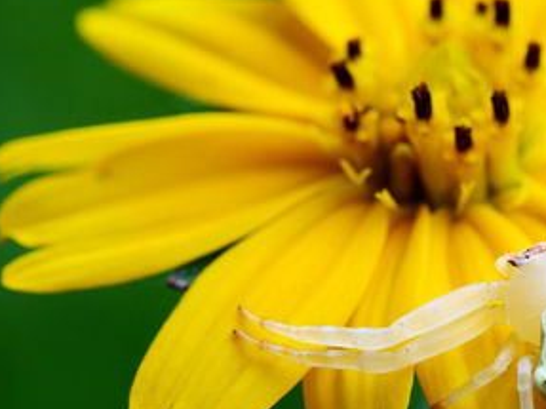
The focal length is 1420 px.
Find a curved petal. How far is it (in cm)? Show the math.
Location: (160, 204)
Endpoints: (4, 272), (320, 155)
Size in pixels = √((320 − 4)² + (272 − 155)²) = 337 px
Physical size ≈ 1.0 cm
Depth = focal length × physical size / size in pixels = 1420 × 1.0 / 337 = 4.2 cm
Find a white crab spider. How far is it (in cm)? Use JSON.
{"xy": [545, 314], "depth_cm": 3.9}
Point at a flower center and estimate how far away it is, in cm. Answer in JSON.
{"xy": [442, 109], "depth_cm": 4.3}
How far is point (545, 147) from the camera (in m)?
0.044
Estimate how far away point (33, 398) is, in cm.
5.4
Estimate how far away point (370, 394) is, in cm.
3.8
